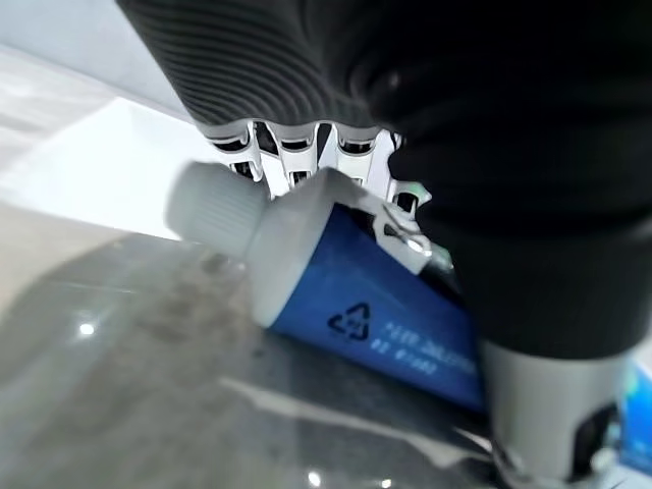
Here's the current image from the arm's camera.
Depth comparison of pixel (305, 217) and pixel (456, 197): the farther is pixel (305, 217).
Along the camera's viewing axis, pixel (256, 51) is 6 centimetres out.
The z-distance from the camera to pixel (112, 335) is 11 centimetres.
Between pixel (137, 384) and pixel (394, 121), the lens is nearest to pixel (394, 121).
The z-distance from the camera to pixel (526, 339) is 7 centimetres.
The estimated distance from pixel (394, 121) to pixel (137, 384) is 10 centimetres.
